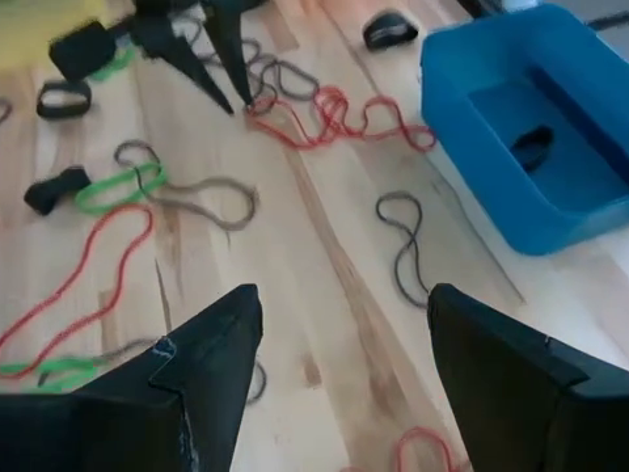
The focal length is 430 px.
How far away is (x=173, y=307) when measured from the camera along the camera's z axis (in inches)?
11.52

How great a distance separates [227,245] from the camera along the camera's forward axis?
31.5 cm

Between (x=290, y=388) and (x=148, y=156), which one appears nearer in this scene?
(x=290, y=388)

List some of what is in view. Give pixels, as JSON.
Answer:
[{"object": "black band", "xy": [532, 142]}]

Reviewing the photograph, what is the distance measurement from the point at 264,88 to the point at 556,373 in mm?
383

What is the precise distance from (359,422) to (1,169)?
14.21 inches

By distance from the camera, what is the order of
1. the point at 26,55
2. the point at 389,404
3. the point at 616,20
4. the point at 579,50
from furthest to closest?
the point at 616,20, the point at 26,55, the point at 579,50, the point at 389,404

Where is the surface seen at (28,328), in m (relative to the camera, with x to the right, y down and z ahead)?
(-0.196, 0.063, 0.289)

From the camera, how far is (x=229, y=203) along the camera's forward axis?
33.5 cm

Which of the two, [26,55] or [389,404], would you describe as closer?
[389,404]

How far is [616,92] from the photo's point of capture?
0.315 metres

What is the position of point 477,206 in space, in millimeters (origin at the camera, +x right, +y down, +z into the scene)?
(123, -22, 324)

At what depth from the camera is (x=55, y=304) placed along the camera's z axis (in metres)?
0.297

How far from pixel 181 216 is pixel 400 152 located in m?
0.184

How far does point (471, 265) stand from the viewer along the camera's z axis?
0.299 metres

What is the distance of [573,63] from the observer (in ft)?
1.123

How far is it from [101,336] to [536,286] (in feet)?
0.966

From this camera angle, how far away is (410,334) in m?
0.276
